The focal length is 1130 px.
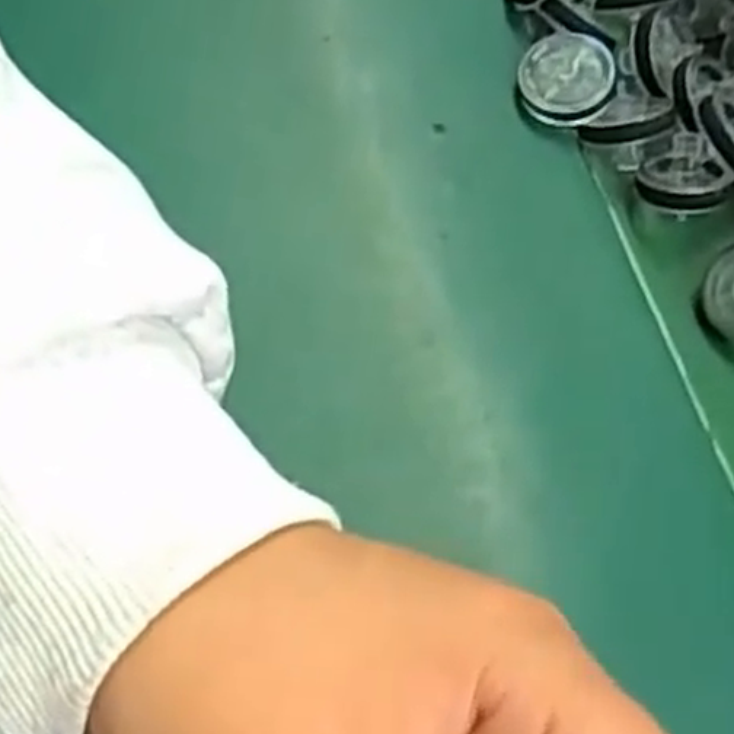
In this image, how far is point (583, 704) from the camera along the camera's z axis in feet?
0.526

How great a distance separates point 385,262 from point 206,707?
0.138 m

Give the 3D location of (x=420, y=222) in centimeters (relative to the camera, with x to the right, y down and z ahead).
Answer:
(1.3, -3.6, 27.9)

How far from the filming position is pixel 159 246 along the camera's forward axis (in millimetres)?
214

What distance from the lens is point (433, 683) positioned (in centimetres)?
16.2

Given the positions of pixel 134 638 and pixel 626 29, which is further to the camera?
pixel 626 29

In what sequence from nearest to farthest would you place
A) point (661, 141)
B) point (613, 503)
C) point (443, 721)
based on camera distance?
point (443, 721)
point (613, 503)
point (661, 141)

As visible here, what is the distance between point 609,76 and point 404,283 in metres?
0.076

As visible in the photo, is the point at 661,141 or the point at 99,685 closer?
the point at 99,685

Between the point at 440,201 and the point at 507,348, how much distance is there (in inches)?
1.65

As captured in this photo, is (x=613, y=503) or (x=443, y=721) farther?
(x=613, y=503)

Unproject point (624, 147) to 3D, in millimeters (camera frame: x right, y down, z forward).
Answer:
(68, -58, 293)

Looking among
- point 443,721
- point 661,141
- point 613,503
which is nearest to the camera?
point 443,721

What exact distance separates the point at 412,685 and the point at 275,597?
0.080 ft

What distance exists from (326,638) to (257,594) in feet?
0.042

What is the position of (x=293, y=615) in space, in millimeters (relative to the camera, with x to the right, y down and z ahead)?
(-11, 37, 169)

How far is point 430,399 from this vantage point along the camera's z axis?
26.5 cm

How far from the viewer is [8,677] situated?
0.594ft

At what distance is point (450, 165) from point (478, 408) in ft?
0.215

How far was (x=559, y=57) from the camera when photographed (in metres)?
0.286

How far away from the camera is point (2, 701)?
181 millimetres

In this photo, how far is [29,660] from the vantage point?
17.7 cm

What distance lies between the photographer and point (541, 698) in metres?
0.161
